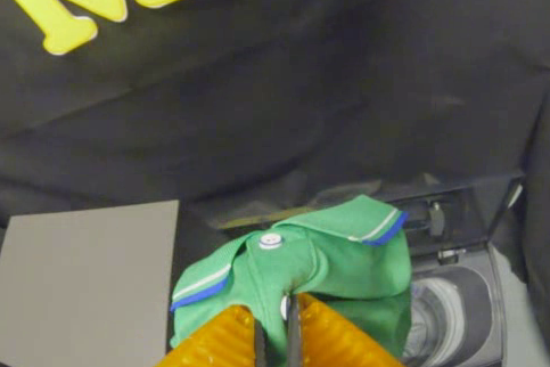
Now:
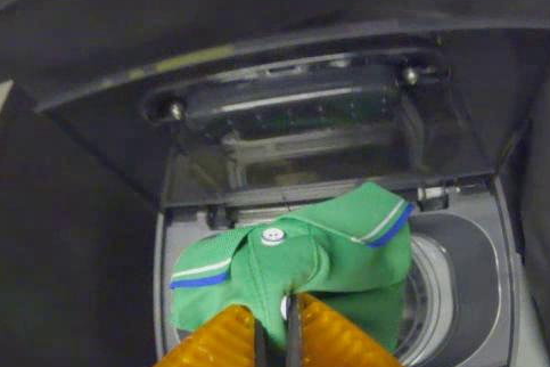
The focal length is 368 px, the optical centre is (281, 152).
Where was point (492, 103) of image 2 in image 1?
[483, 205]
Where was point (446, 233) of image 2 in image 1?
[457, 278]
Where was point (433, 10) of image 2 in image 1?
[447, 97]
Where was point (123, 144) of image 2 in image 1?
hidden
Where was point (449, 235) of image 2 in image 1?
[459, 279]
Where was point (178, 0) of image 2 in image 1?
[250, 100]
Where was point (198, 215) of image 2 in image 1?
hidden
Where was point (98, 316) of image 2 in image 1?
hidden
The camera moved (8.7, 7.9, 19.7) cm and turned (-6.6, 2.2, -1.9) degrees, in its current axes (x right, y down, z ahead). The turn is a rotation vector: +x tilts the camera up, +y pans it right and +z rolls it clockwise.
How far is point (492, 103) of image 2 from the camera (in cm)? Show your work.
Match in image 1: (483, 205)
Lens distortion: too large to triangulate
Estimated depth ≈ 23.6 cm
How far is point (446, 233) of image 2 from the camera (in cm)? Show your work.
Match in image 1: (457, 278)
Lens distortion: too large to triangulate
Estimated depth ≈ 35.1 cm
